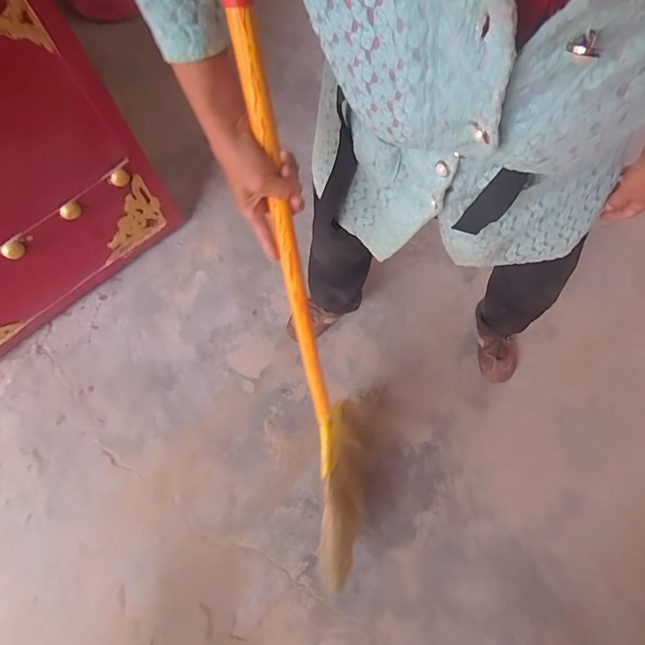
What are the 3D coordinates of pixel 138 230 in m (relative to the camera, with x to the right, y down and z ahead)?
(-0.486, -0.241, 1.270)

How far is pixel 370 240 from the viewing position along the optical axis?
0.724 metres

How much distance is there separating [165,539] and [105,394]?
0.404 m

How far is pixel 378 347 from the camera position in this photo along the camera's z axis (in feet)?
3.807

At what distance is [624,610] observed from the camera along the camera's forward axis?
2.823 ft

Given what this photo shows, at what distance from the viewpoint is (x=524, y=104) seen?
10.37 inches

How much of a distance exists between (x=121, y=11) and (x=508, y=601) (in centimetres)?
201.7

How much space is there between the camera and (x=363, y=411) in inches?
42.75

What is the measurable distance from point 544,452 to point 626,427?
0.227 m

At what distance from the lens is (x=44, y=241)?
1106mm

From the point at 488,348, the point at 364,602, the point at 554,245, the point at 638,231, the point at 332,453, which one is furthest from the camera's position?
the point at 638,231

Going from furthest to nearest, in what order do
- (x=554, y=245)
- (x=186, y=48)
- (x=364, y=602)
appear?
(x=364, y=602), (x=554, y=245), (x=186, y=48)

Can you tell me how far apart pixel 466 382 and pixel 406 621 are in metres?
0.565

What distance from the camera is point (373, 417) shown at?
1.080 metres

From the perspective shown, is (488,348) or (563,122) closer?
(563,122)

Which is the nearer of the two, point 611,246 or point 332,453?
point 332,453

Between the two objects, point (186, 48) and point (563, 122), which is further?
point (186, 48)

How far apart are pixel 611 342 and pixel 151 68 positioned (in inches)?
65.28

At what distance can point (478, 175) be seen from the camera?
1.474ft

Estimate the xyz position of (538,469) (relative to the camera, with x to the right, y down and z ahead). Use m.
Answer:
(0.526, 0.358, 1.003)

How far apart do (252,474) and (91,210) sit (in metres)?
0.738

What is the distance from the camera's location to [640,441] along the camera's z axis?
3.304 ft

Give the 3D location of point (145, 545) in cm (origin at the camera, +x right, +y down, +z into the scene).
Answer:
(-40.0, 51.6, 103.2)
